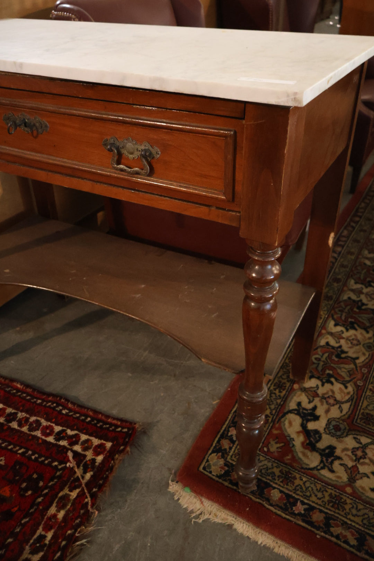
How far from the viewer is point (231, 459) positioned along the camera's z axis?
1.02 metres

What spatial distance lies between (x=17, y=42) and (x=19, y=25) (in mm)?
278

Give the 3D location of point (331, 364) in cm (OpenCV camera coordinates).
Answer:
(44, 25, 129)

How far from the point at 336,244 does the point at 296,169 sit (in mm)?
1373

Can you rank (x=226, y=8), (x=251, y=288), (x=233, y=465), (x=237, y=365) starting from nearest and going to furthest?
(x=251, y=288) < (x=237, y=365) < (x=233, y=465) < (x=226, y=8)

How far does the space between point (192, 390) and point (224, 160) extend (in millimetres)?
757

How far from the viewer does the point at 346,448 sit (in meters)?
1.04

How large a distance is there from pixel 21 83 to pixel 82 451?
81cm

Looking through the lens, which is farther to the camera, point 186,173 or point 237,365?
point 237,365

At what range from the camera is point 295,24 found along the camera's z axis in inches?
109

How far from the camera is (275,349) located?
890 mm

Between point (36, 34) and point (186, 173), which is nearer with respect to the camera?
point (186, 173)

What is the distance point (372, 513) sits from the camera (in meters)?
0.91

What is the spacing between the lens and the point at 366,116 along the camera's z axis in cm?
204

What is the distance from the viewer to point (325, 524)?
890 mm

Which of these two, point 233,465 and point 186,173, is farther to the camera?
point 233,465

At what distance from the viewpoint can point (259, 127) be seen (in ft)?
1.83

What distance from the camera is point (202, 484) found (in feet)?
3.17

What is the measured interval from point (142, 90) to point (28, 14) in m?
0.99

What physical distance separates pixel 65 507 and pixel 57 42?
38.0 inches

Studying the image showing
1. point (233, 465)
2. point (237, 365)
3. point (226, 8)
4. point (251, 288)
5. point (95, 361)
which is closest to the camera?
point (251, 288)

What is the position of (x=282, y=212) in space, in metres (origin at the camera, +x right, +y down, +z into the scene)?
(0.13, -0.10, 0.61)

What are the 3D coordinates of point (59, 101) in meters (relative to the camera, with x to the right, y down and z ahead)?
(-0.22, -0.30, 0.73)
